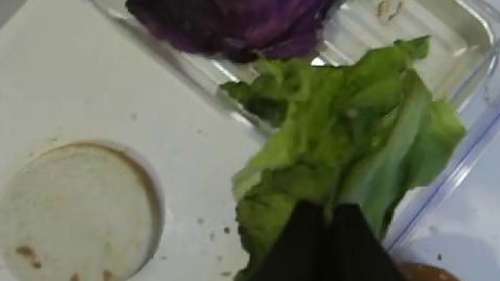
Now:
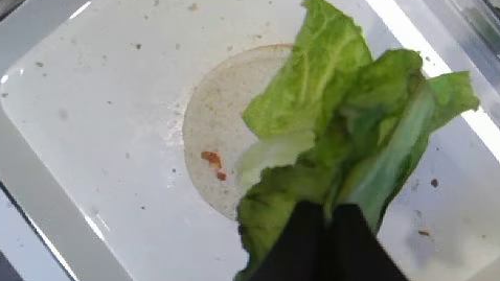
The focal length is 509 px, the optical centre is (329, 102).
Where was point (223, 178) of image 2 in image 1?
[39, 266]
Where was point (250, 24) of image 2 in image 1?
[44, 131]
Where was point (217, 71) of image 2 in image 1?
[20, 177]
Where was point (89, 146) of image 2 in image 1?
out of view
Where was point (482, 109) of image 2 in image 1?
hidden
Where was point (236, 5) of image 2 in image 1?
[29, 118]
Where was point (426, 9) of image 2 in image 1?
[190, 92]
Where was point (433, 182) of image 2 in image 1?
[223, 231]
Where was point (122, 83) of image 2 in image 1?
out of view
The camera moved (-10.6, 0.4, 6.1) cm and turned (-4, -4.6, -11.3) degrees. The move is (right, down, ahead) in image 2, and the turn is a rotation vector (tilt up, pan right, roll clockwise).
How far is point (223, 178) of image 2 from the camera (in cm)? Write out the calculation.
In image 1: (39, 266)
Lens distortion: small
Without the rotation = (39, 266) rotated by (4, 4.6, 11.3) degrees = (73, 170)
Parallax in x = 73 - 223 = -150 px
Pixels from centre = 73 - 329 = -256 px
Depth = (focal length × move right - pixels from centre × move ahead) / parallax = (509 × (-10.6) - (-256) × 6.1) / (-150) = (-5395.4 - (-1561.6)) / (-150) = -3833.8 / (-150) = 25.6 cm
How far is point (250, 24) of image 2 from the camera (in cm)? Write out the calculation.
In image 1: (44, 131)
Lens distortion: small
Without the rotation = (44, 131) rotated by (4, 4.6, 11.3) degrees = (98, 45)
Parallax in x = 98 - 250 = -152 px
Pixels from centre = 98 - 329 = -231 px
Depth = (focal length × move right - pixels from centre × move ahead) / parallax = (509 × (-10.6) - (-231) × 6.1) / (-152) = (-5395.4 - (-1409.1)) / (-152) = -3986.3 / (-152) = 26.2 cm
